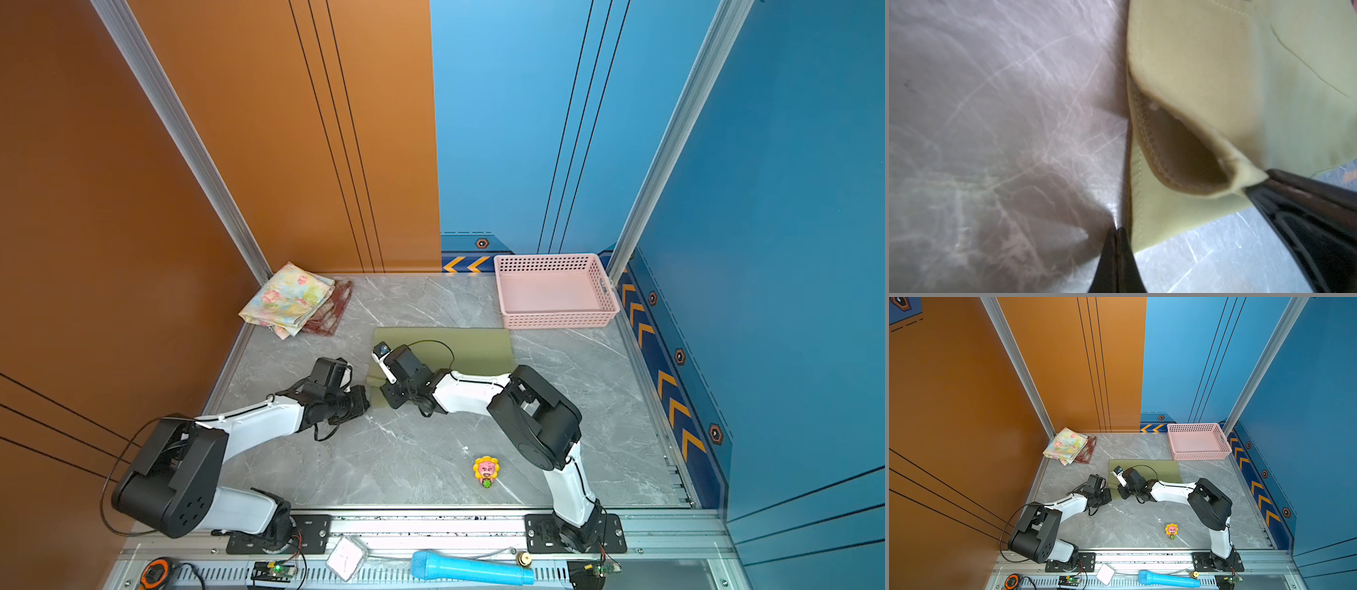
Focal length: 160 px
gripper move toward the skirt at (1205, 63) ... right: 0.057 m, up: 0.083 m and forward: 0.050 m
